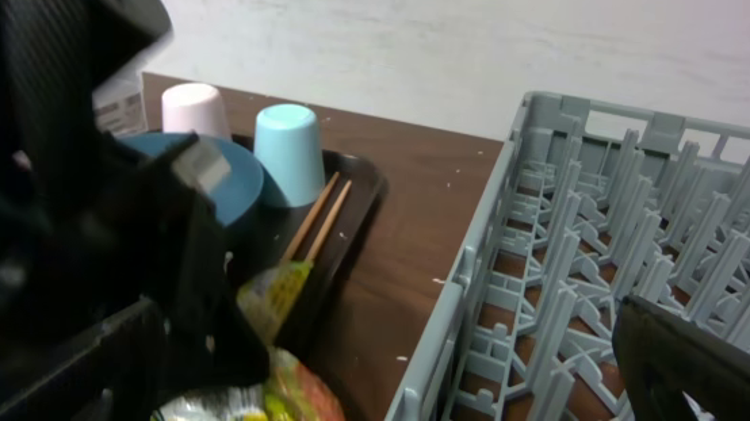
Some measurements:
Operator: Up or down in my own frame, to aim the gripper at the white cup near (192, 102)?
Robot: Down
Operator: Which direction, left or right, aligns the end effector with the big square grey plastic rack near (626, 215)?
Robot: Right
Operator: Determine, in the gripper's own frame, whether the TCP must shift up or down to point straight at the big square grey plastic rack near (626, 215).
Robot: Down
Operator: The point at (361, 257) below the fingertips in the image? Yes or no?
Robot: No
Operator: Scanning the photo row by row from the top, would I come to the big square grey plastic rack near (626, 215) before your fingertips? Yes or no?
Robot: Yes
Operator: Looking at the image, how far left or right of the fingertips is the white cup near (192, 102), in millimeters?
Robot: Left by 202 mm
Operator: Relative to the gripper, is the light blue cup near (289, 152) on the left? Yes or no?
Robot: Yes
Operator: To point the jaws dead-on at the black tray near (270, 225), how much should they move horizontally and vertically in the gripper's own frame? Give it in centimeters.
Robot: Left by 11.4 cm, down by 13.9 cm
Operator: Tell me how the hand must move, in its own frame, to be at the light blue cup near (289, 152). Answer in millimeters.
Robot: Left by 97 mm, down by 79 mm, forward by 307 mm
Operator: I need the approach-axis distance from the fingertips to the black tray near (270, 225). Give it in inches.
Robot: 10.9 in
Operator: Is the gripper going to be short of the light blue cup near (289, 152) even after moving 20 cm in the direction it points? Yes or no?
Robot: Yes
